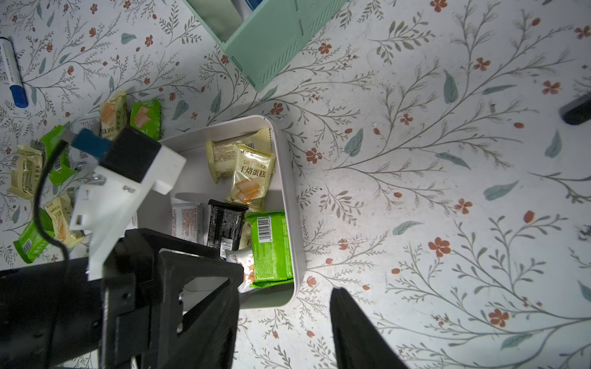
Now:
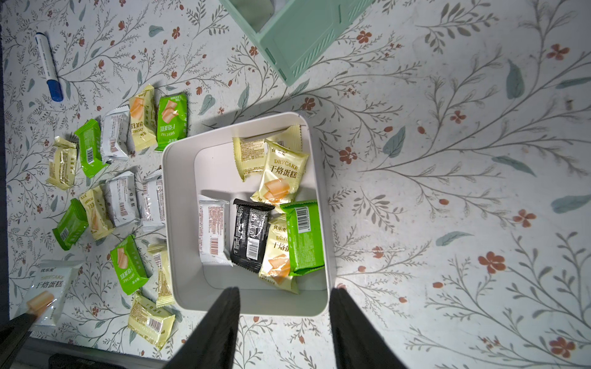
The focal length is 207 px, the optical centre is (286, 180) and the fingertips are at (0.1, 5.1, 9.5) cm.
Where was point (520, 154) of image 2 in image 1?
[458, 150]
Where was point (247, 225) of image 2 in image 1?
[221, 225]
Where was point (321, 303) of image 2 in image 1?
[288, 294]
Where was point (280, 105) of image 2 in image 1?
[250, 110]
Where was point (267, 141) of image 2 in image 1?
[235, 143]
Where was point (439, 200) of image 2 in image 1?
[394, 194]
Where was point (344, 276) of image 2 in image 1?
[314, 269]
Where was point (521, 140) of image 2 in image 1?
[458, 139]
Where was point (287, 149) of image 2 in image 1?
[255, 150]
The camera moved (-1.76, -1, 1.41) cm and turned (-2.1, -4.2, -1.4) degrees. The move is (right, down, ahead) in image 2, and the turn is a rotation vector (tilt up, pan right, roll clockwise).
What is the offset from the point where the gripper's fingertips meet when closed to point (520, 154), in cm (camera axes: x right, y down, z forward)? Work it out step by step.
Match in image 1: (458, 150)
Lens distortion: small
Corrected for the turn = (458, 150) rotated by (2.1, 4.2, 1.4) degrees = (487, 145)
Parallax in x = 487 - 520 = -33 px
Pixels from centre = 487 - 286 = 201 px
Depth = (focal length * move right - pixels from centre * move ahead) / parallax = (207 * (-1.76) - 201 * 1.41) / (-33) = (-364.32 - 283.41) / (-33) = -647.73 / (-33) = 19.6 cm
Right of the camera ~ 22.3 cm
Down from the camera ~ -2.3 cm
Offset = (right, down, depth) - fingertips = (22.3, -2.3, 19.6) - (0.1, 5.1, 9.5) = (22.2, -7.4, 10.1) cm
Would closing now pinch that exact spot? no
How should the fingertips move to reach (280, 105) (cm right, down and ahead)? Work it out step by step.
Match in image 1: (250, 110)
Lens distortion: small
Corrected for the turn = (250, 110) rotated by (2.1, 4.2, 1.4) degrees = (267, 101)
Parallax in x = 267 - 280 = -13 px
Pixels from centre = 267 - 286 = -19 px
Depth = (focal length * move right - pixels from centre * move ahead) / parallax = (207 * (-1.76) - (-19) * 1.41) / (-13) = (-364.32 - (-26.79)) / (-13) = -337.53 / (-13) = 26.0 cm
Right of the camera ~ -0.8 cm
Down from the camera ~ -8.7 cm
Offset = (right, down, depth) - fingertips = (-0.8, -8.7, 26.0) - (0.1, 5.1, 9.5) = (-0.9, -13.8, 16.5) cm
Would closing now pinch that exact spot? no
